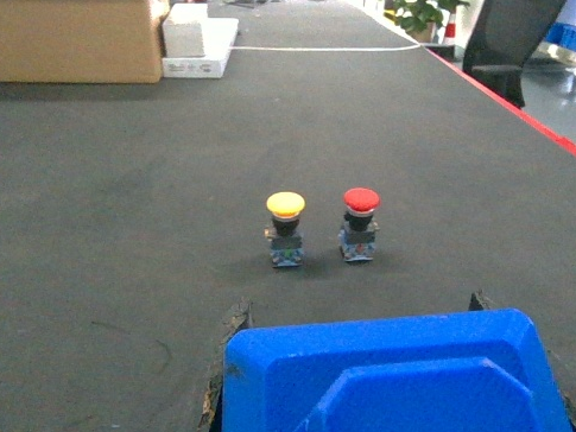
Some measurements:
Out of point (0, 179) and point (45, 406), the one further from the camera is point (0, 179).
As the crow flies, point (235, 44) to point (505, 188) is 1019 mm.
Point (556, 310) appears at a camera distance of 470 mm.
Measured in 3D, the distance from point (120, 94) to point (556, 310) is 914 mm.
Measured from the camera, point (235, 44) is 1460 mm away.
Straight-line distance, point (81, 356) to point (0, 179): 408 mm.
